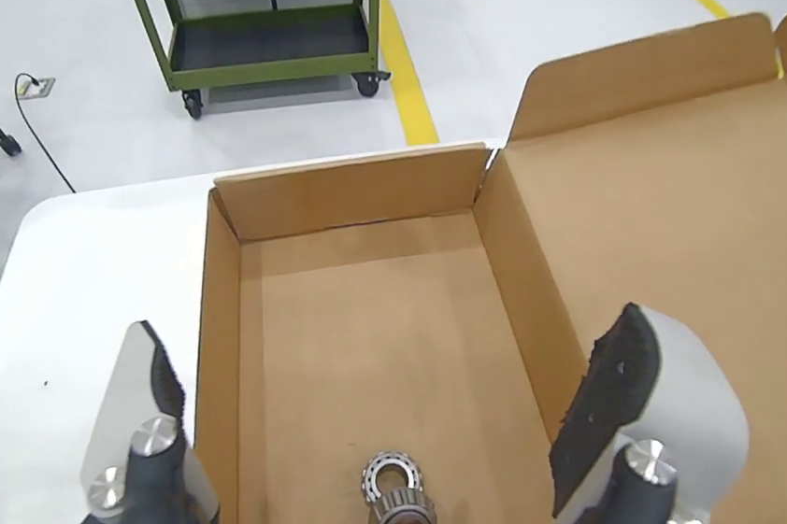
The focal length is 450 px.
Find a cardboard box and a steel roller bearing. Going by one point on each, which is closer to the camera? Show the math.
Cardboard box: at (422, 303), depth ~ 33.3 cm
Steel roller bearing: at (402, 518), depth ~ 24.0 cm
Comparison: 24.0 < 33.3
Closer to the camera: steel roller bearing
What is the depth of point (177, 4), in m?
1.42
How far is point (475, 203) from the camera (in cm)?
36.9
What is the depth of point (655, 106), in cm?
29.8
